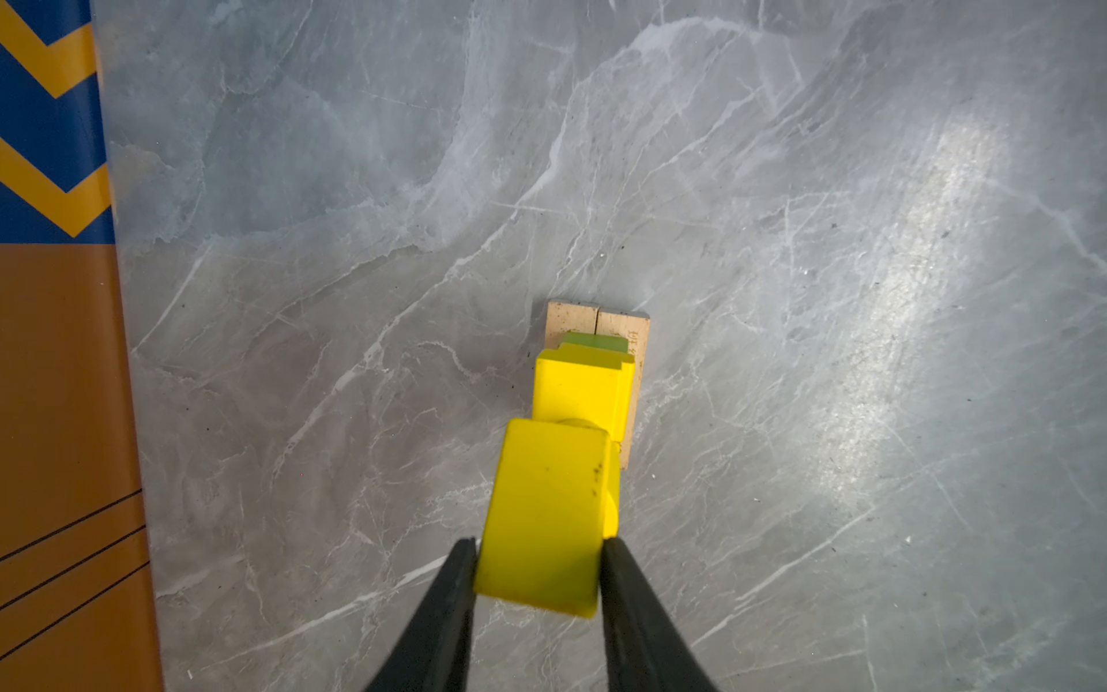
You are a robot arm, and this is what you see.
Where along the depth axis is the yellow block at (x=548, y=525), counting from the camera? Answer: about 3.4 inches
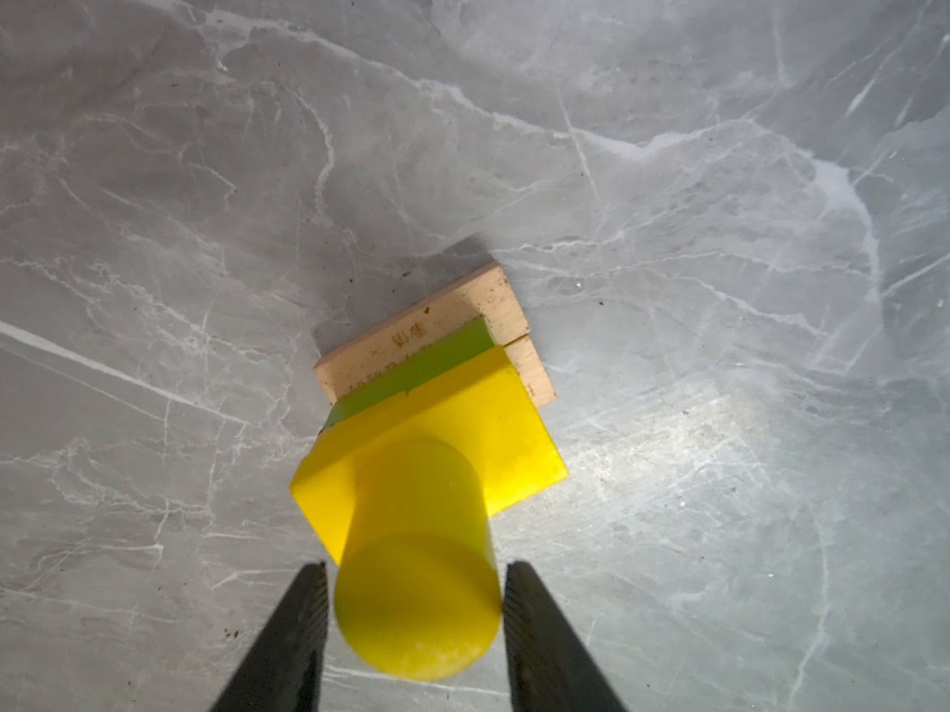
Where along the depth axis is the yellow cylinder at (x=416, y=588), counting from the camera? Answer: about 3.2 inches
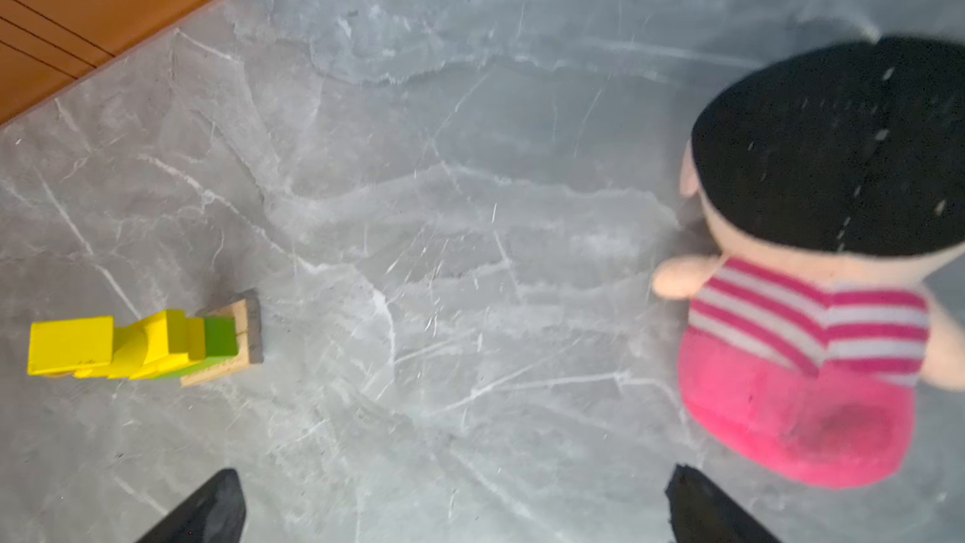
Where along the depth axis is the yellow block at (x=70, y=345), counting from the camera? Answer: about 10.1 inches
